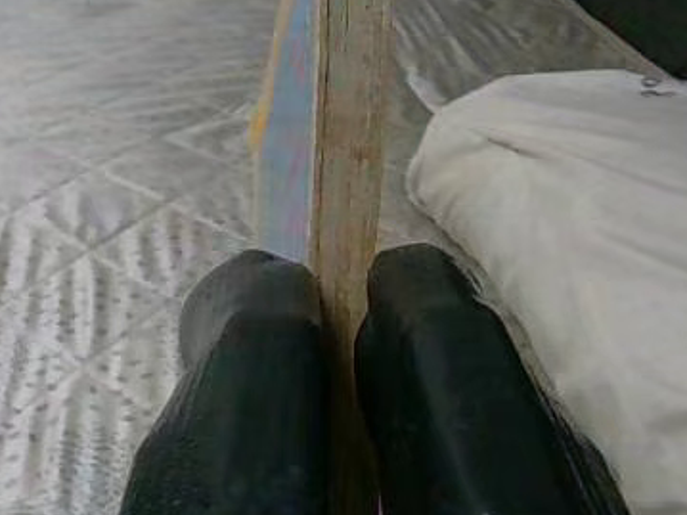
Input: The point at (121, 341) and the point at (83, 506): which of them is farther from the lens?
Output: Probably the point at (121, 341).
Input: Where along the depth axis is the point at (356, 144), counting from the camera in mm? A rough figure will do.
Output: Depth: 90 mm.
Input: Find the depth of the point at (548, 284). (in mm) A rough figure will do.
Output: I'd say 529 mm.
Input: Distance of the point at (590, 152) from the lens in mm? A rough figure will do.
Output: It's 573 mm away.
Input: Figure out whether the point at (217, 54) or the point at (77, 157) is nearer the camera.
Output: The point at (77, 157) is in front.
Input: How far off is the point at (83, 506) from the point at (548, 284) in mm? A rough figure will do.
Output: I get 326 mm.
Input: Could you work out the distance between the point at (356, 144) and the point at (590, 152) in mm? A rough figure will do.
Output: Close to 518 mm.
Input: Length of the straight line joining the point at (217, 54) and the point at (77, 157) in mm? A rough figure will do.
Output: About 275 mm apart.
